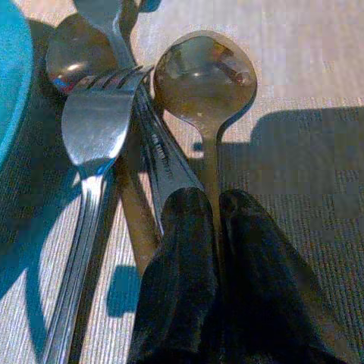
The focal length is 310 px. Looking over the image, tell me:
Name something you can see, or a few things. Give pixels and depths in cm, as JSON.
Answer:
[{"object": "spoon", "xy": [204, 77], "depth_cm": 12.1}]

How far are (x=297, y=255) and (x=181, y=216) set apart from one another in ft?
0.098

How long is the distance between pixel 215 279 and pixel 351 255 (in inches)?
2.30

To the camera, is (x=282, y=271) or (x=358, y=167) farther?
(x=358, y=167)

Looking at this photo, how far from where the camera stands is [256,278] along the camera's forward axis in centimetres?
6.3

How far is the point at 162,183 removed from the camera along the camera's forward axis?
0.106m

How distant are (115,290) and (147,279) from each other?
0.035m

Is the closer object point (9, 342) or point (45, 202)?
point (9, 342)

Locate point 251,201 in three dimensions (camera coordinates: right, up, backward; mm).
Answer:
(20, -5, -86)

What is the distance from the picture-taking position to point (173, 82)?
12.2cm

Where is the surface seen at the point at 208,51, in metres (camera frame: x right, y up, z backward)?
(0.011, 0.053, -0.124)

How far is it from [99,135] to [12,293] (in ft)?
0.195

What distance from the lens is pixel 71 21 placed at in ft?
0.459

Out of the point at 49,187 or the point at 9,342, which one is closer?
the point at 9,342

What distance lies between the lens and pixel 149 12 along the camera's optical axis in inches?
6.02

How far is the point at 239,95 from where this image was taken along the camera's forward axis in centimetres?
12.1

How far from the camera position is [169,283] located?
6.3 cm

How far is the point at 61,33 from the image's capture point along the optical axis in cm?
13.6
